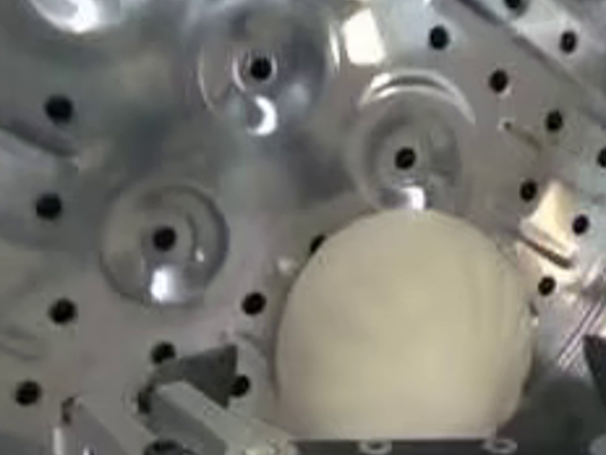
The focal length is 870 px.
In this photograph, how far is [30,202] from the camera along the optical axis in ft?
0.714

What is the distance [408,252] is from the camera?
23.9 centimetres

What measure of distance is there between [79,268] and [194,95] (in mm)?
52

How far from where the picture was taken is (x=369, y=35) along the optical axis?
0.765 feet

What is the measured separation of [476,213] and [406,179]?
0.025m

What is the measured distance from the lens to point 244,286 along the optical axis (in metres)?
0.245

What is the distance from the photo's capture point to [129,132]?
22.1 cm

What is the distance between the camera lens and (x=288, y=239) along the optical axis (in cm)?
24.2

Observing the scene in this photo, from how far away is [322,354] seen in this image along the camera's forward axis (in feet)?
0.784

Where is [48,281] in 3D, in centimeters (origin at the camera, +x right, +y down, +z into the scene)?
(-6.3, 1.3, 22.4)

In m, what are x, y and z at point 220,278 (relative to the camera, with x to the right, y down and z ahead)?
(-0.022, 0.014, 0.244)

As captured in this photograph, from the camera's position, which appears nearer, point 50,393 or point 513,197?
point 50,393

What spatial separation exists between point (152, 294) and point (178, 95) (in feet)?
0.173

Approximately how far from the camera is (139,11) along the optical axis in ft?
0.699

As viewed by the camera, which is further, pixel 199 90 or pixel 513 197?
pixel 513 197

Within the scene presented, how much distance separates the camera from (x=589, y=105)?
0.845ft

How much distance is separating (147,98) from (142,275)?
4.6 cm

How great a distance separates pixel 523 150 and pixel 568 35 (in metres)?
0.038

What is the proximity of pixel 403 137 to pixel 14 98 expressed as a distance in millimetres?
102

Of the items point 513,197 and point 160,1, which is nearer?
point 160,1

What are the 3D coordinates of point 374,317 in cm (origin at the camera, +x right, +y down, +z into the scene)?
(2.0, 2.4, 23.6)
